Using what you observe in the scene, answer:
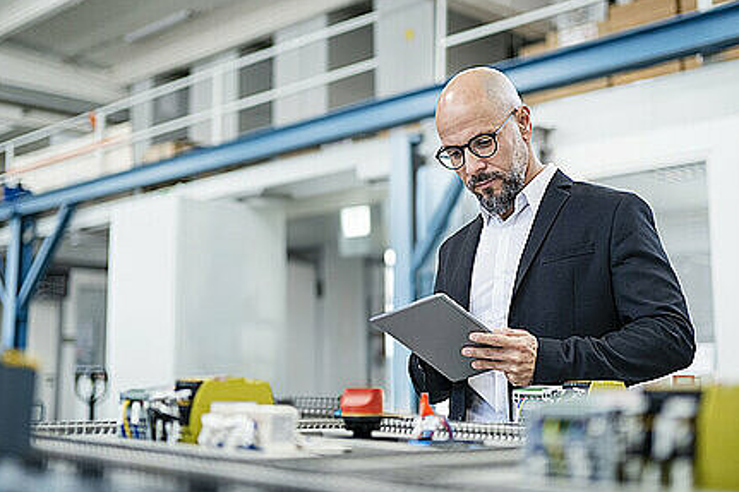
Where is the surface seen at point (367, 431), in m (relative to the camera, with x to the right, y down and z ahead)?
(0.00, 0.38, 1.98)

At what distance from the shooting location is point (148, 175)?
9679mm

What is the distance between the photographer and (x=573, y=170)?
6245 millimetres

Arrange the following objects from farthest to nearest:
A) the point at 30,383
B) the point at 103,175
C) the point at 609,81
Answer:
the point at 103,175
the point at 609,81
the point at 30,383

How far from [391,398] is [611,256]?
495cm

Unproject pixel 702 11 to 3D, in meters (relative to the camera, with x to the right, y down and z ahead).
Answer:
(1.82, -1.28, 5.20)

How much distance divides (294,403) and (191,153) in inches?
229

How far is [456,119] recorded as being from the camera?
2748 millimetres

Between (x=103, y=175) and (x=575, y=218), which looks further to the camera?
(x=103, y=175)

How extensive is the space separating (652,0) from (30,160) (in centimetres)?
866

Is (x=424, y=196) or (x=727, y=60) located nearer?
(x=727, y=60)

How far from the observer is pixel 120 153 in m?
11.6

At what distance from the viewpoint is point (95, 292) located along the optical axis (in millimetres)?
16058

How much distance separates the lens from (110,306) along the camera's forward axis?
960 cm

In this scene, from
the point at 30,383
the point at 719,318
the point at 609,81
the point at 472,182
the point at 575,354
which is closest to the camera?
the point at 30,383

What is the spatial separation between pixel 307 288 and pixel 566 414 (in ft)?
42.2

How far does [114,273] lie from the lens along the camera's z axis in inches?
375

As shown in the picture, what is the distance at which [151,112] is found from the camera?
13999 mm

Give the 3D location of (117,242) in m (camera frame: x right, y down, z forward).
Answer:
(-2.46, -0.04, 9.56)

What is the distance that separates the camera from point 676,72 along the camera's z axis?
19.7ft

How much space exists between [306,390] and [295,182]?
5537 millimetres

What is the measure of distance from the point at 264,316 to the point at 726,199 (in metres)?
5.37

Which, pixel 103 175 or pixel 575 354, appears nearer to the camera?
pixel 575 354
